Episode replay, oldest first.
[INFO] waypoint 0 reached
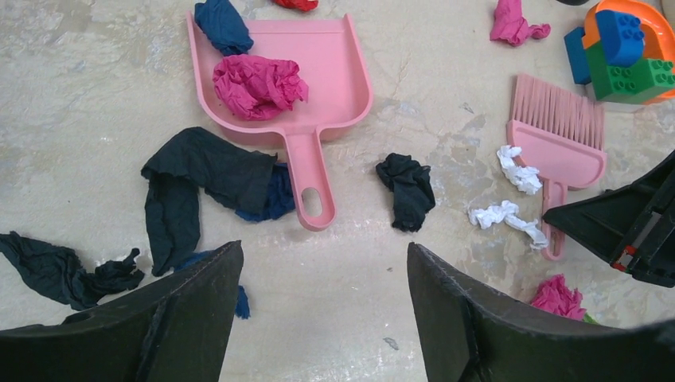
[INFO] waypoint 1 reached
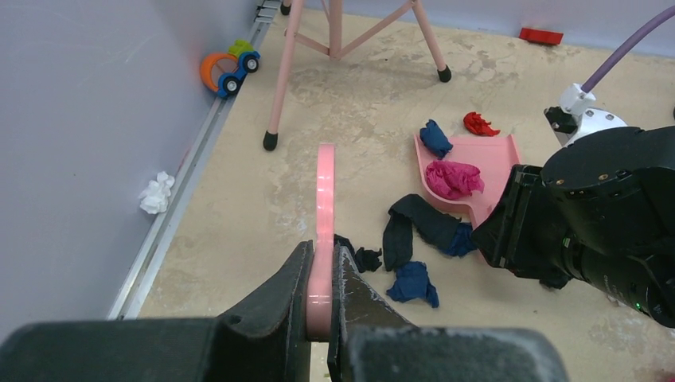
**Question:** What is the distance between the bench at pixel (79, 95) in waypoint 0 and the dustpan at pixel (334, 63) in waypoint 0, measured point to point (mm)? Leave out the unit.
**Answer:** 206

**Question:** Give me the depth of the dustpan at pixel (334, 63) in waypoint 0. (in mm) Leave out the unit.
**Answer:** 317

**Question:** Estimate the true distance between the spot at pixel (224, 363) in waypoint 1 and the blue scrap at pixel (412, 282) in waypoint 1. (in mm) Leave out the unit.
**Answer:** 363

